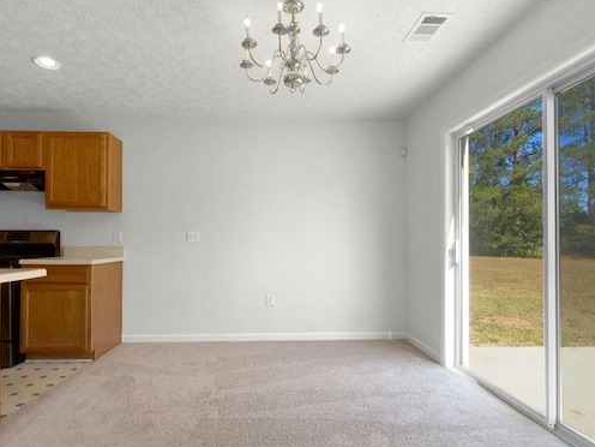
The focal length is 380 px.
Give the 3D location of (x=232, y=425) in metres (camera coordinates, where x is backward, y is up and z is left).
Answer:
(-2.32, -1.22, 0.39)

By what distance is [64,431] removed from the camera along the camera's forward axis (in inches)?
90.2

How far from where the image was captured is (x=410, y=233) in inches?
163

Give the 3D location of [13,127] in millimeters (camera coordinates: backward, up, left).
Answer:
(-4152, 1045, 3094)

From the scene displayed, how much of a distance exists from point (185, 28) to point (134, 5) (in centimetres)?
33

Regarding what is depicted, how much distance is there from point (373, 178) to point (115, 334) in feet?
10.7

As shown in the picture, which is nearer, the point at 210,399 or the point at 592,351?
the point at 592,351

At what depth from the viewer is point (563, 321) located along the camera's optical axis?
2182 millimetres

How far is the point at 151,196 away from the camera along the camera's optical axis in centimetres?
422

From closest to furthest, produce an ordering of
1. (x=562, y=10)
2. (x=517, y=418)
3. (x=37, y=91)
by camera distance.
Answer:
1. (x=562, y=10)
2. (x=517, y=418)
3. (x=37, y=91)

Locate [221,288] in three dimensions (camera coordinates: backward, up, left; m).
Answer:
(-4.23, -0.72, 0.84)

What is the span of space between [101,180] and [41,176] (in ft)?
2.03

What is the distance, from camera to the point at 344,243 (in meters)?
4.28

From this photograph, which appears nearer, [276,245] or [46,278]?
[46,278]

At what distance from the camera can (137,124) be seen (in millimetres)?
4222

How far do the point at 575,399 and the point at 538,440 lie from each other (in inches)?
12.4

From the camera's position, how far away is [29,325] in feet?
11.7

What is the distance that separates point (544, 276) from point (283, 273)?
2595 mm

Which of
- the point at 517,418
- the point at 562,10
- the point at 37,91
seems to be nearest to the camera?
the point at 562,10

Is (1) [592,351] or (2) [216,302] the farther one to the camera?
(2) [216,302]

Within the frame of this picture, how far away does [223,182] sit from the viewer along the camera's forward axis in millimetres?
4262

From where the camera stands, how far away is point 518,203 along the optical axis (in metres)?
2.60

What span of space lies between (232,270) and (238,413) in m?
1.92
